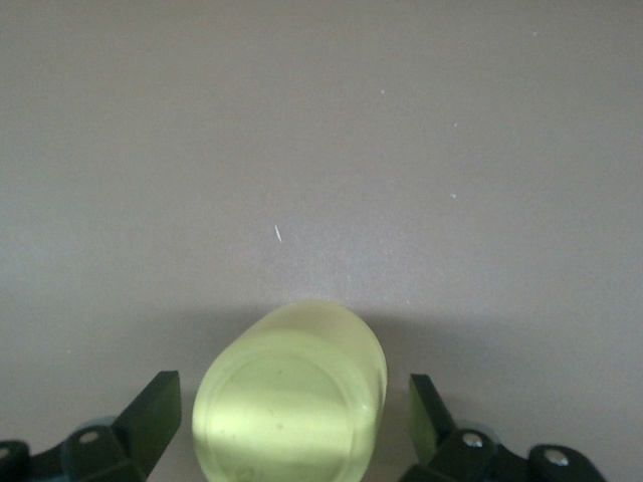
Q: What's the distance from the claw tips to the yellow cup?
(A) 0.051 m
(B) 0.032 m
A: A
